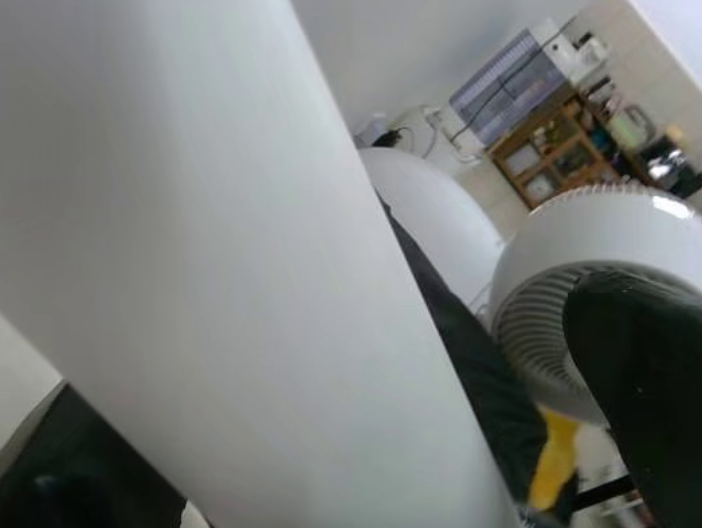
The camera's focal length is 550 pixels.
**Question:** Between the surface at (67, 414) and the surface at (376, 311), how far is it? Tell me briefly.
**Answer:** Close to 4 centimeters.

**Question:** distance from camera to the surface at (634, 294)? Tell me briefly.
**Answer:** Roughly 8 centimeters from the viewpoint.

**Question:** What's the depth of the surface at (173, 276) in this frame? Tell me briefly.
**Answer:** Somewhere near 6 centimeters.

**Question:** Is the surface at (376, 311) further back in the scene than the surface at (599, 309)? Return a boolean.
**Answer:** false

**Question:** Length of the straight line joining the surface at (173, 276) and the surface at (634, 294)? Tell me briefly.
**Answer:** About 6 centimeters, straight-line.

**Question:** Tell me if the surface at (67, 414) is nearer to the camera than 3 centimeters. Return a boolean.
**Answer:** false

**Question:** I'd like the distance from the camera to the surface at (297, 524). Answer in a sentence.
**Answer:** I'd say 6 centimeters.

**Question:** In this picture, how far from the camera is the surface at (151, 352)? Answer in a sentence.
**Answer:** That's 6 centimeters.

